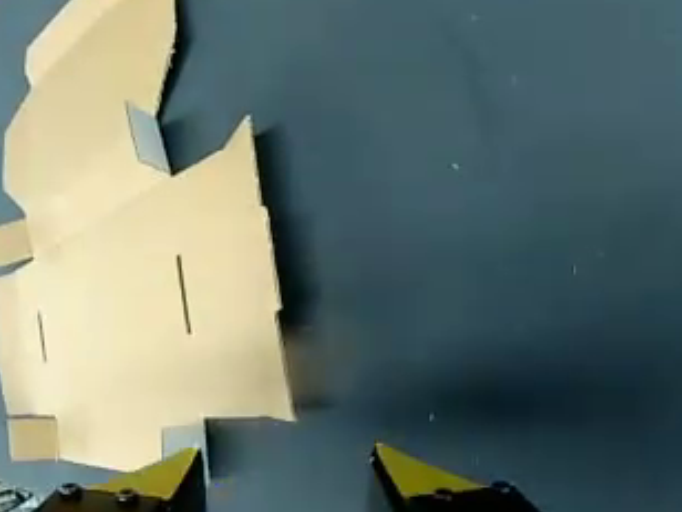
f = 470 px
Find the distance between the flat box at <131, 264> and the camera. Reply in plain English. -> The camera is 27.2 centimeters from the flat box at <131, 264>.
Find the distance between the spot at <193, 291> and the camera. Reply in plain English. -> The camera is 24.3 centimeters from the spot at <193, 291>.
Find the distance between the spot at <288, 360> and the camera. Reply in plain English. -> The camera is 21.4 centimeters from the spot at <288, 360>.
